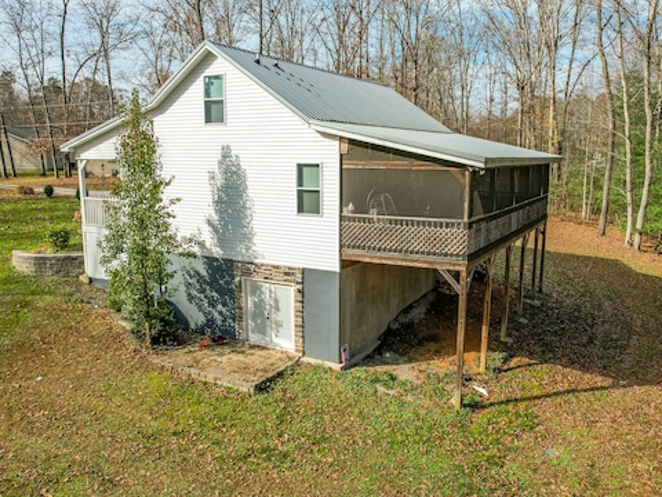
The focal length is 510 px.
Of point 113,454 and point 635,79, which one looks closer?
point 113,454

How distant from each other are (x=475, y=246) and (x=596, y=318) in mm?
8746

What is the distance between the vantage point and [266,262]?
13.9 m

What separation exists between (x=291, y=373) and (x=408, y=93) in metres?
29.8

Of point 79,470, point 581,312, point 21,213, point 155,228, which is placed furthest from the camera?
point 21,213

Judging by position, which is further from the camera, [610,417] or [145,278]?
[145,278]

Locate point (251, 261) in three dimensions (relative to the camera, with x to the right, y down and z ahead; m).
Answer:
(-2.15, 0.36, 14.08)

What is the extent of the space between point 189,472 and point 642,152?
3246cm

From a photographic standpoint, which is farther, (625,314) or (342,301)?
(625,314)

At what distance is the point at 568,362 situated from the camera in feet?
46.0

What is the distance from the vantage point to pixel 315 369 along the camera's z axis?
13.0 m

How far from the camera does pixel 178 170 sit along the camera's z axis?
15.0 meters

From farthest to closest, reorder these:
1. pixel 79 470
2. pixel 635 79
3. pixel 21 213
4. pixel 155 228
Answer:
pixel 635 79 → pixel 21 213 → pixel 155 228 → pixel 79 470

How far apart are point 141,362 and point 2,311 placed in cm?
556

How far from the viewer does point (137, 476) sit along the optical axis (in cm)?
922

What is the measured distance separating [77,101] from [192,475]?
57582mm

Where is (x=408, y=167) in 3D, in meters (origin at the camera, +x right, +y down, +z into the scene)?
(1.81, -1.87, 11.78)

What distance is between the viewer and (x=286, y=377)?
12632mm

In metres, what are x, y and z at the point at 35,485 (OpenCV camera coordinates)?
(-5.01, 4.02, 8.96)

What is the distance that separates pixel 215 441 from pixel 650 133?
27744 mm

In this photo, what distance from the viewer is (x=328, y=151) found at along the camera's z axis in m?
12.6

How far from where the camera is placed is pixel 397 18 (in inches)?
1401

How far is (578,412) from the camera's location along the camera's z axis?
11.4 metres
